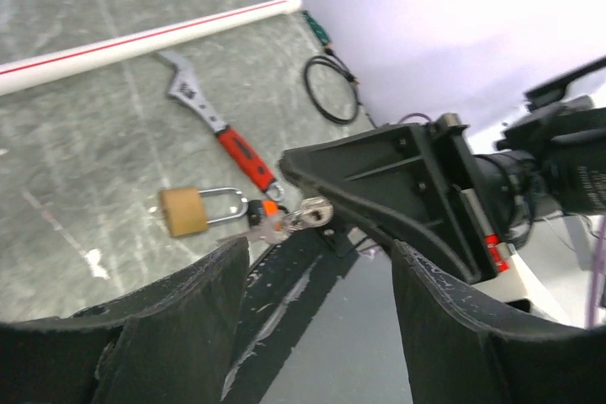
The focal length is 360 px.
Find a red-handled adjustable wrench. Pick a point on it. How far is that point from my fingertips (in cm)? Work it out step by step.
Where the fingertips would meet: pixel (319, 247), depth ≈ 14.9 cm
Red-handled adjustable wrench: pixel (184, 92), depth ≈ 48.0 cm
Forward = object depth - fingertip depth = 48.0 - 14.9 = 33.1 cm
Right of the fingertips ≈ -19.2 cm
Down from the fingertips ≈ -16.6 cm
Distance = √(forward² + right² + down²) = √(33.1² + (-19.2)² + (-16.6)²) = 41.7 cm
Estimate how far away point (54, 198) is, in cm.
35.5
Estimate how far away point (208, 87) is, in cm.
52.6
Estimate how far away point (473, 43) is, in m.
0.68
